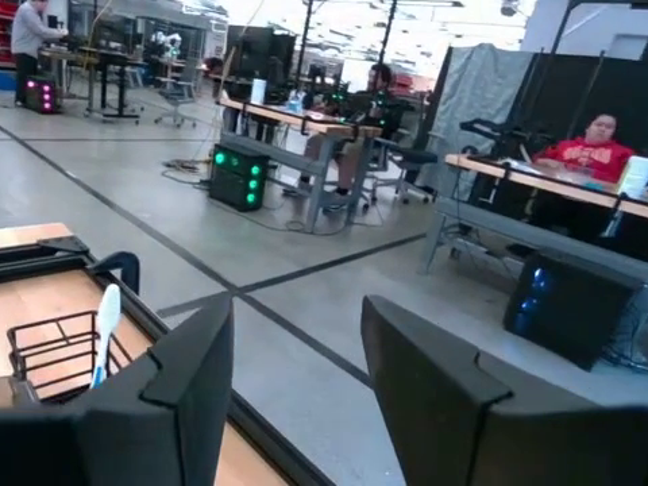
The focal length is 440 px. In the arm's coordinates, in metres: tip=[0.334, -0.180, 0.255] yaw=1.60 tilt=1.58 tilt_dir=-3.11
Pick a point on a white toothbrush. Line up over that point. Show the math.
White toothbrush: pixel (110, 305)
Where the gripper would land: below the picture
Gap right in the picture: about -0.099 m
Gap up in the picture: about 0.164 m
Picture right, in the arm's axes = (cos(yaw), sin(yaw)) = (cos(1.60), sin(1.60)) = (-0.029, 1.000)
Picture up, in the arm's axes = (-sin(yaw), cos(yaw)) = (-1.000, -0.029)
Move = gap right * picture right + gap up * picture up = -0.099 * (-0.029, 1.000) + 0.164 * (-1.000, -0.029) = (-0.161, -0.104) m
Target = tip + move = (0.334, -0.180) + (-0.161, -0.104) = (0.173, -0.284) m
Length of the move = sqrt((-0.161)^2 + (-0.104)^2) = 0.192 m
Lined up before moving (within 0.02 m)? 0.192 >= 0.02, so no
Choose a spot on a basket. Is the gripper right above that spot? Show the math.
Basket: pixel (68, 371)
Where the gripper would land: below the picture
Gap right in the picture: about -0.181 m
Gap up in the picture: about 0.286 m
Picture right, in the arm's axes = (cos(yaw), sin(yaw)) = (cos(1.60), sin(1.60)) = (-0.029, 1.000)
Picture up, in the arm's axes = (-sin(yaw), cos(yaw)) = (-1.000, -0.029)
Move = gap right * picture right + gap up * picture up = -0.181 * (-0.029, 1.000) + 0.286 * (-1.000, -0.029) = (-0.281, -0.189) m
Target = tip + move = (0.334, -0.180) + (-0.281, -0.189) = (0.053, -0.369) m
Length of the move = sqrt((-0.281)^2 + (-0.189)^2) = 0.339 m
Lined up (within 0.02 m)? 0.339 >= 0.02, so no
